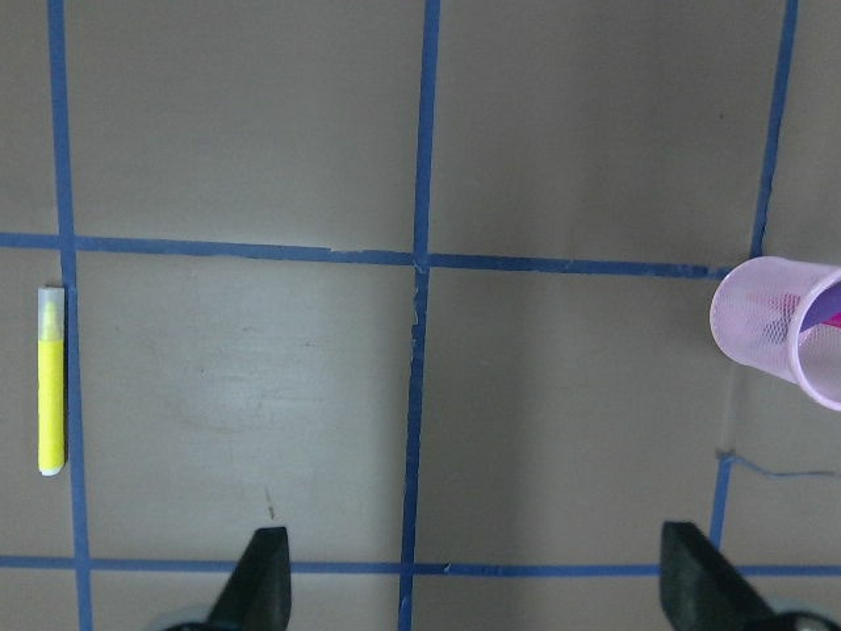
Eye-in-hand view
need to line up on the cup located at 774,324, how much each way
Give it in mm. Roughly is fine. Reply in plain English.
Answer:
210 mm right and 29 mm up to line up with the cup located at 774,324.
For this image, determine the depth of the cup located at 774,324. Give it in mm. Roughly is fine. Answer in a sentence.
Answer:
It's 385 mm away.
